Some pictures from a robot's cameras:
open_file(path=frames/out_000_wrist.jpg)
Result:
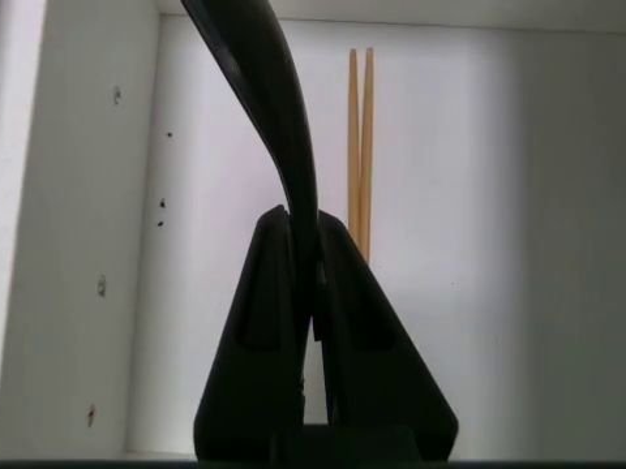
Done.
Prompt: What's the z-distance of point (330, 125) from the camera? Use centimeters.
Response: 28.3 centimeters

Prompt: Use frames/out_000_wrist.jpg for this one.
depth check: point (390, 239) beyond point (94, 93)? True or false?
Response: true

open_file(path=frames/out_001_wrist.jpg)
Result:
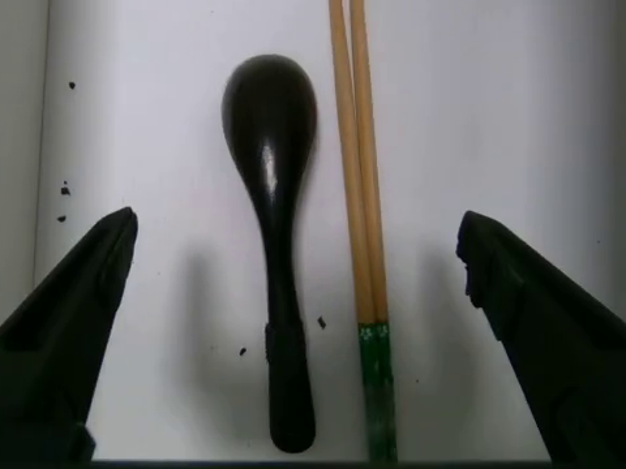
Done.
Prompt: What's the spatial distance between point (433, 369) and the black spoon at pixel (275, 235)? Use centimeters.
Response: 8.9 centimeters

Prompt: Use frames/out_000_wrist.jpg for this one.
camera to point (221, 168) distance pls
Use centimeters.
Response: 27.8 centimeters

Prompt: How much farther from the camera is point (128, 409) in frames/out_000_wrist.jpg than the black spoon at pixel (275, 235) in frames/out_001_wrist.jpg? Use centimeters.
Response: 8.6 centimeters

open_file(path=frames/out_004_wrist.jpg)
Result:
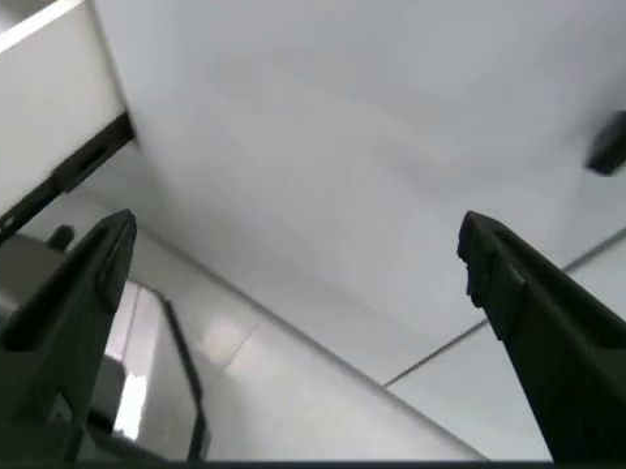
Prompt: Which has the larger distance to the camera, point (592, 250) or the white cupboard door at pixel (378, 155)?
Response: the white cupboard door at pixel (378, 155)

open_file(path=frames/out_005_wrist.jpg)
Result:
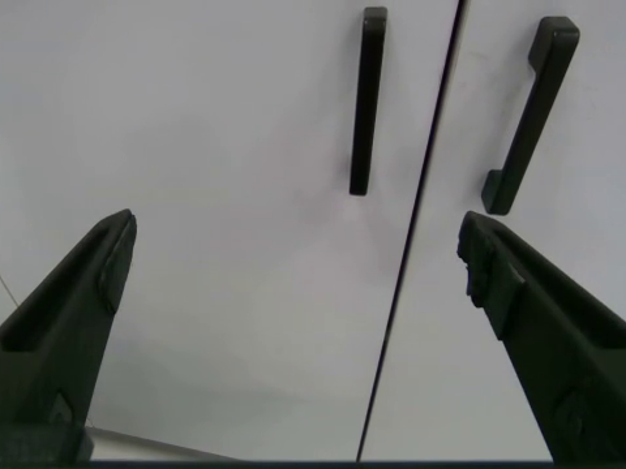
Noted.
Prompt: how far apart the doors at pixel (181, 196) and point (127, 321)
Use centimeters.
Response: 19.6 centimeters

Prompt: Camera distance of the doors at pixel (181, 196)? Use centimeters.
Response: 31.2 centimeters

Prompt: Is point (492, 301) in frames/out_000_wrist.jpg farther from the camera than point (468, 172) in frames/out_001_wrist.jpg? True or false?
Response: true

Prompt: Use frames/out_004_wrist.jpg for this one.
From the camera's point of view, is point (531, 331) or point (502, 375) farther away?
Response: point (502, 375)

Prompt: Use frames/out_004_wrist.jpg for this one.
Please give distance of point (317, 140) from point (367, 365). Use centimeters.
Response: 36.0 centimeters

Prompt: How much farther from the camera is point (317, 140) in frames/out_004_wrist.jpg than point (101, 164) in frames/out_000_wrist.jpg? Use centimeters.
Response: 10.1 centimeters

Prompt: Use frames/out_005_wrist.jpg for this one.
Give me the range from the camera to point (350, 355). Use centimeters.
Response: 38.5 centimeters

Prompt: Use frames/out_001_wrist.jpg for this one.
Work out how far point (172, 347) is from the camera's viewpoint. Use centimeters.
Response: 18.3 centimeters

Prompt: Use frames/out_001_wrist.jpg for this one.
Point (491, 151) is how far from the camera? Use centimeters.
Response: 18.3 centimeters

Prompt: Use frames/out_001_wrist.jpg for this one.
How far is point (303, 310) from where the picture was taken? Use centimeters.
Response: 18.4 centimeters

